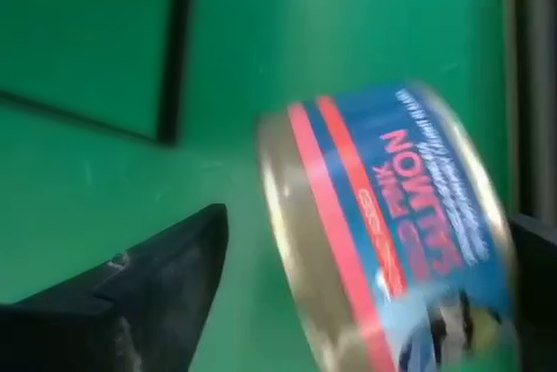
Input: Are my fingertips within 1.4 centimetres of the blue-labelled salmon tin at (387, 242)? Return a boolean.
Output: false
